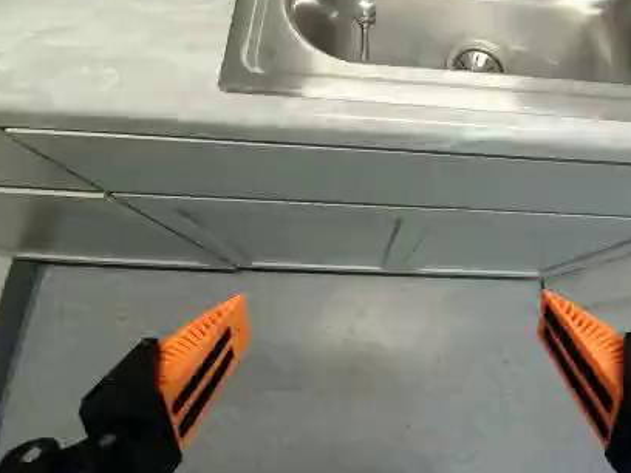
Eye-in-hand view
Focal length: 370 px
range to the surface at (155, 74): 14 inches
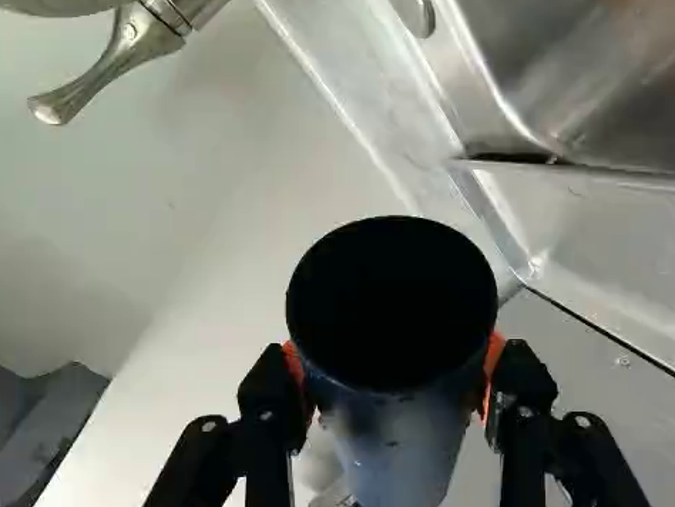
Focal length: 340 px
range to the surface at (668, 470): 9 inches
